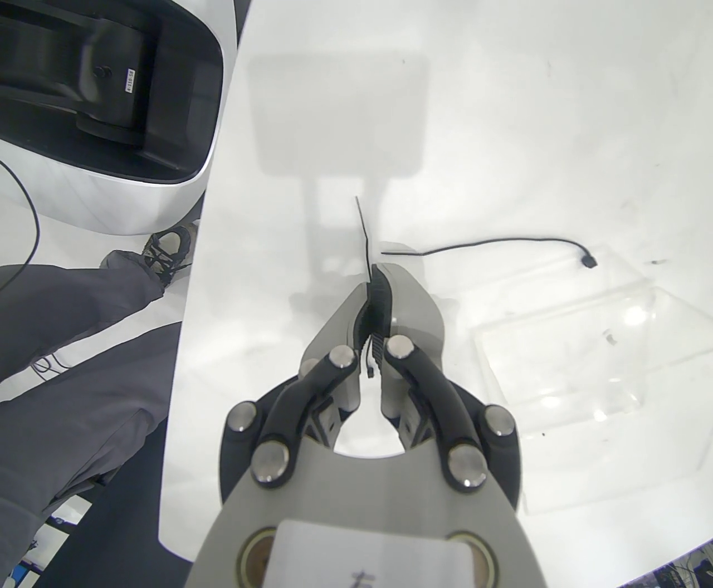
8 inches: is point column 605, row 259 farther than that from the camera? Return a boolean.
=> False
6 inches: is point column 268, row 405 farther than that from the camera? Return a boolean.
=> False
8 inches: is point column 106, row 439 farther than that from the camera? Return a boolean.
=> True
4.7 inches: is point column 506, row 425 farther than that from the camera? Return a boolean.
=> False
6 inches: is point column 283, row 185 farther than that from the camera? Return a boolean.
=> False
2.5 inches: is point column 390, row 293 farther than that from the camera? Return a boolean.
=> True
